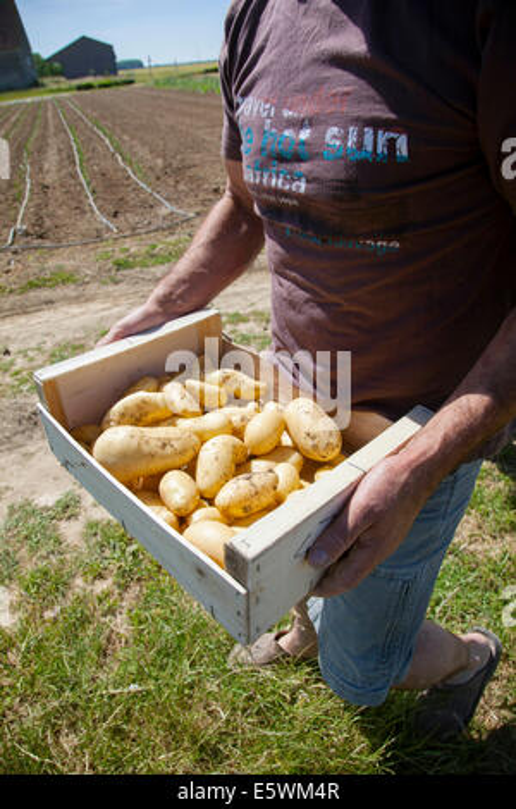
Prompt: What width must the gripper clear to close on the potato at (143, 450)?
Response: 6.3 cm

Prompt: Longest visible extent of the potato at (143, 450)?
Response: 14.0 cm

Prompt: Q: distance between the blue jeans at (389, 601) and the potato at (143, 450)?
Response: 39.9 cm

Prompt: distance camera the potato at (143, 450)
Response: 89.6 cm

